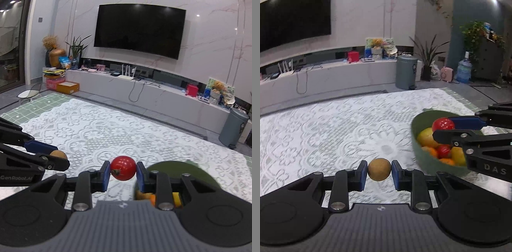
1. What's the depth of the brown fruit at (x=379, y=169) in this frame?
Options: 0.46 metres | 0.14 metres | 0.31 metres | 0.21 metres
0.14 metres
2. What's the depth of the green bowl at (x=426, y=164) in this frame?
Options: 0.69 metres | 0.28 metres | 0.17 metres | 0.44 metres
0.28 metres
3. What's the depth of the spot at (x=395, y=70) in this frame?
Options: 3.47 metres | 1.81 metres | 6.64 metres
1.81 metres
4. What's the depth of the spot at (x=449, y=62) in this frame?
Options: 1.10 metres | 2.29 metres
2.29 metres
5. What's the depth of the spot at (x=327, y=87) in this frame?
Options: 0.80 metres | 1.60 metres
1.60 metres
6. What's the depth of the spot at (x=447, y=41) in this frame?
Options: 0.67 metres | 1.17 metres | 2.04 metres
2.04 metres
7. Pick the nearer of the spot at (x=429, y=57) and the spot at (x=388, y=140).
Options: the spot at (x=429, y=57) | the spot at (x=388, y=140)
the spot at (x=388, y=140)
